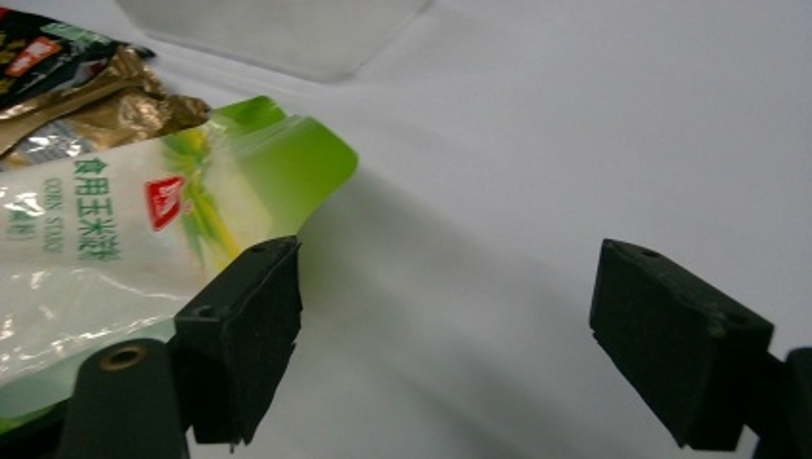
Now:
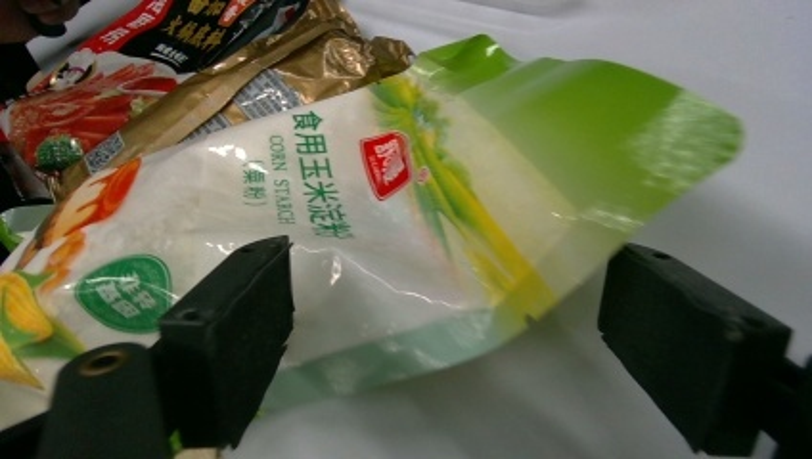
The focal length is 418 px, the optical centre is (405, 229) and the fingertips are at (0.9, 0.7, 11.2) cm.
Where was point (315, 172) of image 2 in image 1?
[94, 210]
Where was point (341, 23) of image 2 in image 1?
[144, 81]
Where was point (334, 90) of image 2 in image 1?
[129, 140]
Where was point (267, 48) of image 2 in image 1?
[59, 100]
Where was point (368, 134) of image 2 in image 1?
[156, 177]
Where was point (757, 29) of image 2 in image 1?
[458, 100]
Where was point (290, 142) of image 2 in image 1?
[69, 185]
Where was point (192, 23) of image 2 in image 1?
out of view
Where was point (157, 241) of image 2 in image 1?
out of view
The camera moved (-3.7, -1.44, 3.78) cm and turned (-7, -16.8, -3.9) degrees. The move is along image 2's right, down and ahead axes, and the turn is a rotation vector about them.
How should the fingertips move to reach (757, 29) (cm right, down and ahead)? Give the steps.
Match in image 1: (458, 100)
Lens distortion: small
Corrected for the turn = (458, 100) rotated by (7, 16.8, 3.9) degrees = (610, 35)
Shift in x = 610 − 757 = -147 px
Pixels from centre = 610 − 405 = 205 px
Depth = (focal length × move right − pixels from centre × move ahead) / shift = (418 × (-3.7) − 205 × 3.78) / (-147) = (-1546.6 − 774.9) / (-147) = -2321.5 / (-147) = 15.8 cm
Right of the camera = (x − centre x) × depth / focal length = (757 − 405) × 15.8 / 418 = 13.3 cm
Down from the camera = (y − centre y) × depth / focal length = (29 − 229) × 15.8 / 418 = -7.6 cm
From the fingertips = (right, down, depth) − fingertips = (13.3, -7.6, 15.8) − (0.9, 0.7, 11.2) = (12.4, -8.3, 4.6) cm
If I closed now, would that point be between the fingertips? no
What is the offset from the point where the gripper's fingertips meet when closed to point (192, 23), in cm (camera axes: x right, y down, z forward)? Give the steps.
Match in image 1: out of view, so can't triangulate
Estimated depth ≈ 27.9 cm
Right of the camera ≈ -14.4 cm
Down from the camera ≈ -13.9 cm
From the fingertips = (right, down, depth) − fingertips = (-14.4, -13.9, 27.9) − (0.9, 0.7, 11.2) = (-15.3, -14.6, 16.7) cm
If I closed now, would that point be between the fingertips? no
